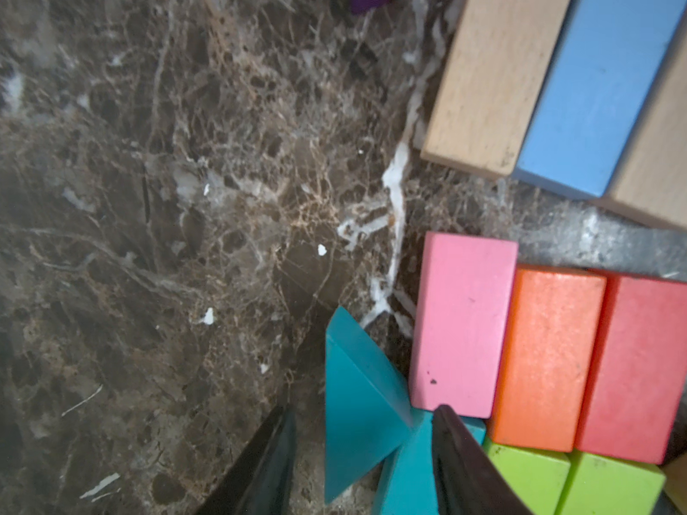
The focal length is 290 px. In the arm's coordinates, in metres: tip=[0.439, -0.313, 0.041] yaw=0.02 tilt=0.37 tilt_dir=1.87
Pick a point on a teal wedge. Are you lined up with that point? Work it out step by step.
Teal wedge: pixel (363, 378)
Spot straight below the gripper: (361, 419)
Offset right in the picture ≈ 0.001 m
Offset up in the picture ≈ 0.016 m
Picture right, in the arm's axes = (cos(yaw), sin(yaw)) = (cos(0.02), sin(0.02)) = (1.000, 0.020)
Picture up, in the arm's axes = (-sin(yaw), cos(yaw)) = (-0.020, 1.000)
Move = offset right × picture right + offset up × picture up = 0.001 × (1.000, 0.020) + 0.016 × (-0.020, 1.000) = (0.001, 0.016) m
Target = tip + move = (0.439, -0.313) + (0.001, 0.016) = (0.440, -0.297) m
Length of the move = √(0.001² + 0.016²) = 0.016 m
Lined up (within 0.02 m)? 0.016 < 0.02, so yes
